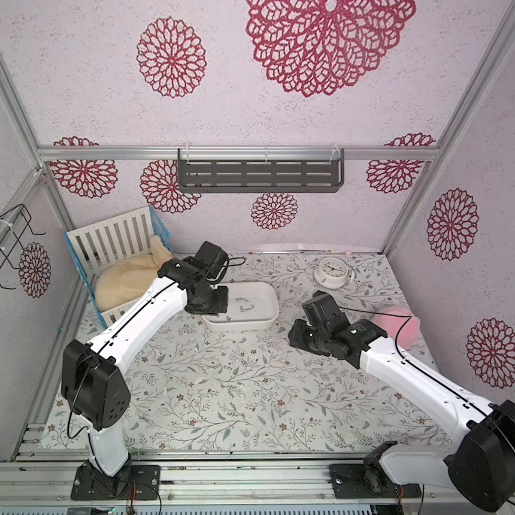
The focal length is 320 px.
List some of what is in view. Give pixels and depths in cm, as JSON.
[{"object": "white alarm clock", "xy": [330, 272], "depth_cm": 112.8}]
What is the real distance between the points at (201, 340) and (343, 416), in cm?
45.2
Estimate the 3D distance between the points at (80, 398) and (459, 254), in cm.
102.2
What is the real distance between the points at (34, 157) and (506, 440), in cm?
119.1
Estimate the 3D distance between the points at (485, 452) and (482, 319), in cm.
57.0
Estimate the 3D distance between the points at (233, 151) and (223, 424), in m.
0.769
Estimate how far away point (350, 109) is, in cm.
87.3
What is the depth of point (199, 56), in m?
0.783
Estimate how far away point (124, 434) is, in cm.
83.0
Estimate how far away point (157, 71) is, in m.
0.807
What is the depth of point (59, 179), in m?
1.024
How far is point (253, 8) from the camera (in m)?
0.714
